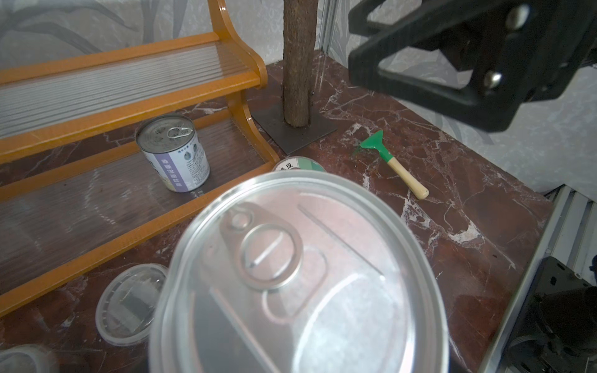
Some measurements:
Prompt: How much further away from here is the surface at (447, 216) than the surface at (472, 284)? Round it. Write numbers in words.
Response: Six centimetres

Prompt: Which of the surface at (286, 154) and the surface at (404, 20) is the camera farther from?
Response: The surface at (286, 154)

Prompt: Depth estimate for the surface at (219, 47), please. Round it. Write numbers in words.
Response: Thirty-three centimetres

